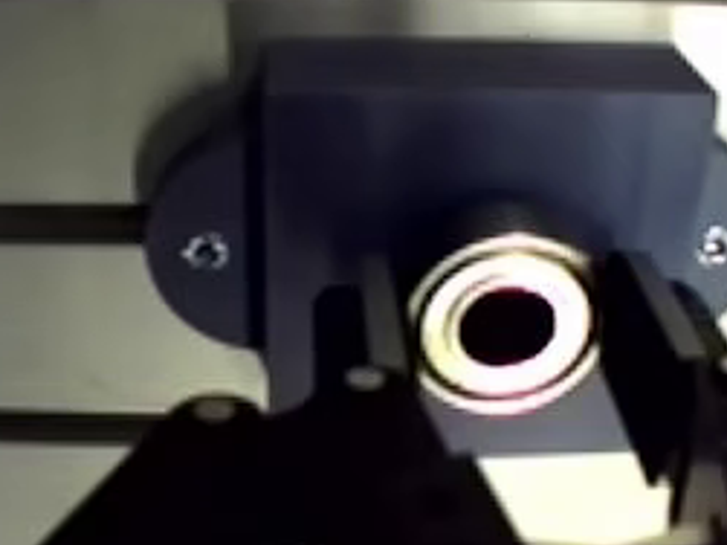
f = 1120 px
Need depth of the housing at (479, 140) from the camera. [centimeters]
17.6 centimeters
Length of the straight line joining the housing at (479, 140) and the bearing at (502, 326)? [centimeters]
3.1 centimeters
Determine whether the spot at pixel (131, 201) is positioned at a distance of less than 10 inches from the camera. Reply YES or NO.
YES
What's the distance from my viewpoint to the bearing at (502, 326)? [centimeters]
18.2 centimeters
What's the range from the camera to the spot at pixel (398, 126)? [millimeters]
174 millimeters
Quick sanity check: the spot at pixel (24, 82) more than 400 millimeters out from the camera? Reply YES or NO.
NO
